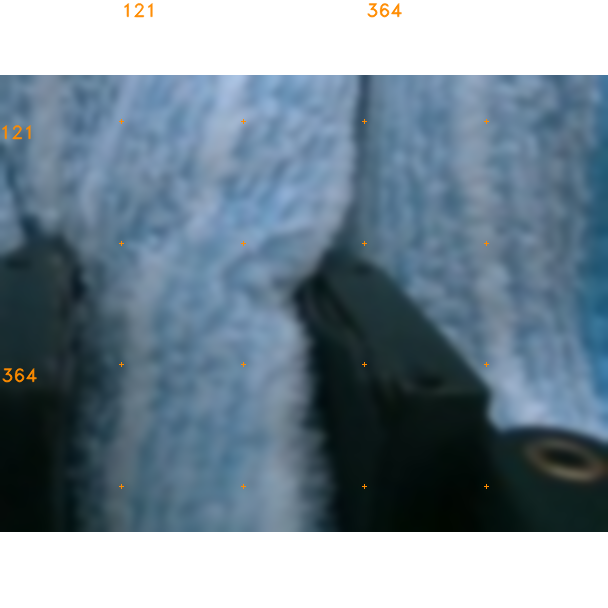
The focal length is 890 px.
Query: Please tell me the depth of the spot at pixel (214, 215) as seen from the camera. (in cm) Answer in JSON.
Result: {"result_cm": 9.1}
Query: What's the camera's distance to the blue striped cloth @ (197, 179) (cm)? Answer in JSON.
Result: {"result_cm": 9.2}
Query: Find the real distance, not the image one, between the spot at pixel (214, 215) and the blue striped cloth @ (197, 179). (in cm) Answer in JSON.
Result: {"result_cm": 0.4}
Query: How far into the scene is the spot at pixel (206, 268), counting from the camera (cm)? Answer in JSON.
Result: {"result_cm": 8.8}
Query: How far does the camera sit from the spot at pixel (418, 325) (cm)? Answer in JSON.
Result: {"result_cm": 8.6}
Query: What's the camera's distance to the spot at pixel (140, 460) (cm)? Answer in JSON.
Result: {"result_cm": 8.1}
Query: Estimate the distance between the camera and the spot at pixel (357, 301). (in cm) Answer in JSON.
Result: {"result_cm": 8.9}
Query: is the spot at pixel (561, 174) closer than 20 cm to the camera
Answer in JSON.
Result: {"result": true}
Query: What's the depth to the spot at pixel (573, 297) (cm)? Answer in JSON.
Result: {"result_cm": 10.5}
